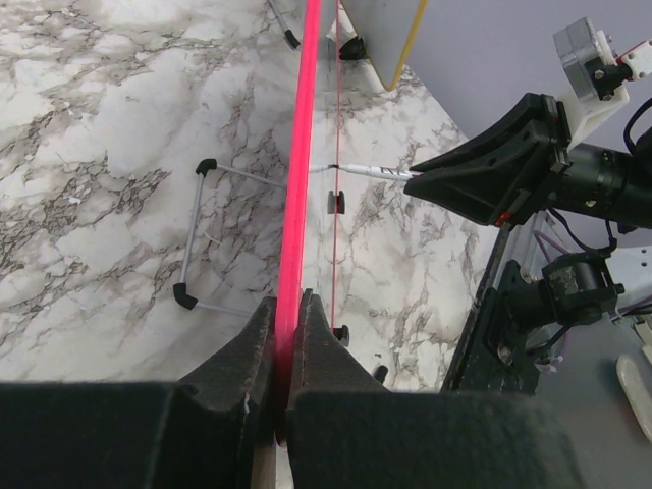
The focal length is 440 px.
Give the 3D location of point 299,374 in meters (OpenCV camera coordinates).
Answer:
(-0.005, 0.025, 0.084)

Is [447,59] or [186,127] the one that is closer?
[186,127]

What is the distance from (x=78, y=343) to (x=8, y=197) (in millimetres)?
123

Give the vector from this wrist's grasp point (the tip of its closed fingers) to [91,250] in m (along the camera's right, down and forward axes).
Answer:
(-0.173, -0.016, 0.191)

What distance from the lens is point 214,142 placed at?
460 mm

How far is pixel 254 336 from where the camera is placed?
106 millimetres

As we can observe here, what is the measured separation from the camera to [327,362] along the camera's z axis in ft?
0.296

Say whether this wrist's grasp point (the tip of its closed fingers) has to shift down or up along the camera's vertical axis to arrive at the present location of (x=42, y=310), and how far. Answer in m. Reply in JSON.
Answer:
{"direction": "down", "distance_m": 0.026}

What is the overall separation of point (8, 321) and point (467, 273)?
21.76 inches

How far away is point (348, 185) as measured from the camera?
1.852 ft

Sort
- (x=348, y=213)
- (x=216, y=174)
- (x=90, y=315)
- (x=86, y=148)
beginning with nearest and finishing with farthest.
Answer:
(x=90, y=315)
(x=86, y=148)
(x=216, y=174)
(x=348, y=213)

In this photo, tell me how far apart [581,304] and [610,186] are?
0.832 feet

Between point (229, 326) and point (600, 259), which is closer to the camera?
point (229, 326)

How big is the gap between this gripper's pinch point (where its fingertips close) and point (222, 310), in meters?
0.250

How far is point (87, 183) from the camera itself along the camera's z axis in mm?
359

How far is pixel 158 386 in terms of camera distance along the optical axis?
34 millimetres

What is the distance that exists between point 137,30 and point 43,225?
0.251 m

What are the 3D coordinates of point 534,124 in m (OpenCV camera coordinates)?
(0.152, -0.088, 0.328)

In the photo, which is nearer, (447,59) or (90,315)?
(90,315)

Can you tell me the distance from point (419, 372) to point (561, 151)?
28.7 centimetres

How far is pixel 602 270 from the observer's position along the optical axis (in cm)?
55.6

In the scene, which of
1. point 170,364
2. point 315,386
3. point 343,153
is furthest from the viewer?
point 343,153

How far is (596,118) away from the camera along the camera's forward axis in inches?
12.35

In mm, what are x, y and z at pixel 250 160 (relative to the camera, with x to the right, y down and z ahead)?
(-83, -91, 480)

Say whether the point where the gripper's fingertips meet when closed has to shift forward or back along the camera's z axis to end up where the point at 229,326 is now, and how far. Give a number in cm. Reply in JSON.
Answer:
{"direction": "forward", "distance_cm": 23.6}

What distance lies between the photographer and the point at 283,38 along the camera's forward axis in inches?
23.99
